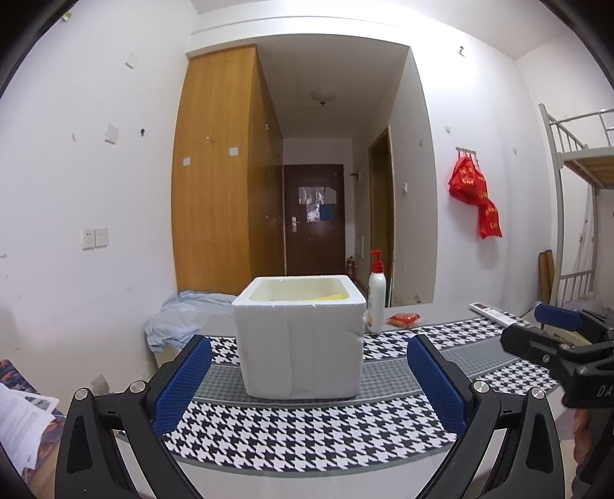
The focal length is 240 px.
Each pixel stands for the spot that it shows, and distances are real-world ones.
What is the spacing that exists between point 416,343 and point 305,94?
2.949 metres

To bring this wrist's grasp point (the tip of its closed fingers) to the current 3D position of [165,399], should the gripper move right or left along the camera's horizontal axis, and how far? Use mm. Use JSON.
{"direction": "left", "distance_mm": 52}

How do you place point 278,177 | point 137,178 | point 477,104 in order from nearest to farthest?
point 137,178, point 477,104, point 278,177

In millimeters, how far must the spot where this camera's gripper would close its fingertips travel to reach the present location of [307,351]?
192

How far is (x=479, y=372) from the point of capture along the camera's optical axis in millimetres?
325

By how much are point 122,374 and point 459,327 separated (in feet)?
4.773

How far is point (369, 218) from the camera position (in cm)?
306.6

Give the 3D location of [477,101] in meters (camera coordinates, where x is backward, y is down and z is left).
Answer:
(-1.223, -1.389, -1.416)

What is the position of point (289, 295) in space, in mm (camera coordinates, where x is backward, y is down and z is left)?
(-455, 55, 37)

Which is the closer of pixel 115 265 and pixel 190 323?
pixel 115 265

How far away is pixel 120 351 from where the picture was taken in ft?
2.848

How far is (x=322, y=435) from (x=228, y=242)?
1.434 m

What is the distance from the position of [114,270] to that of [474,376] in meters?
1.412

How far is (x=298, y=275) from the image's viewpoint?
412.4 centimetres

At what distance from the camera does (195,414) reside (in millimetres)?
275

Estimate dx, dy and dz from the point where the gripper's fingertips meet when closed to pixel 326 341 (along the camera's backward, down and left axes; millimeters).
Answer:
(-173, 65, -24)

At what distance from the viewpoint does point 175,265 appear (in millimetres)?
1538

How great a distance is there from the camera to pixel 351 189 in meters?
3.905

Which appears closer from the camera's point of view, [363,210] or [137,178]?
[137,178]

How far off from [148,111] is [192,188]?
66.3cm

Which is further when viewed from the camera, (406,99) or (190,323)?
(406,99)

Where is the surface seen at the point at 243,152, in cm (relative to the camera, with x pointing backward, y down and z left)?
(-141.1, -76.7, 43.8)

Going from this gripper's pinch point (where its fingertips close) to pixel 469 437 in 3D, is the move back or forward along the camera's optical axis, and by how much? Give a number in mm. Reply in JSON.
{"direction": "back", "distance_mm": 88}

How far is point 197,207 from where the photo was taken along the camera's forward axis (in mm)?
1467

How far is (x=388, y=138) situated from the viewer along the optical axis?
2.064 metres

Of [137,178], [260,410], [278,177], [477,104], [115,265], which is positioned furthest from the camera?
[278,177]

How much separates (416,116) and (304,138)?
2700 mm
